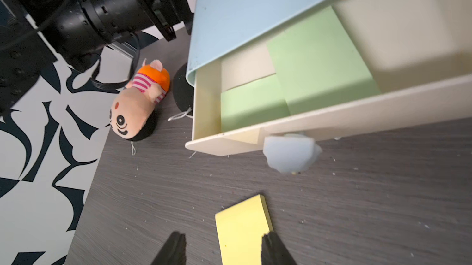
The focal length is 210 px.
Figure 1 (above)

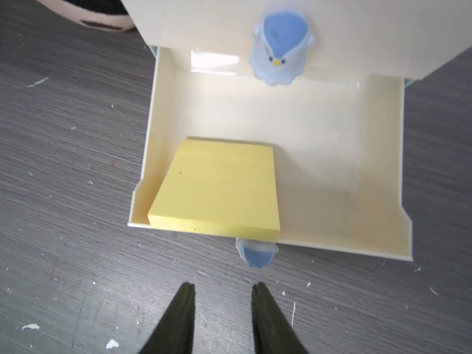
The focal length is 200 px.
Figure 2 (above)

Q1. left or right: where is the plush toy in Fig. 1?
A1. left

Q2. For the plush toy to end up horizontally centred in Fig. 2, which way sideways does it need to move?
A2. right

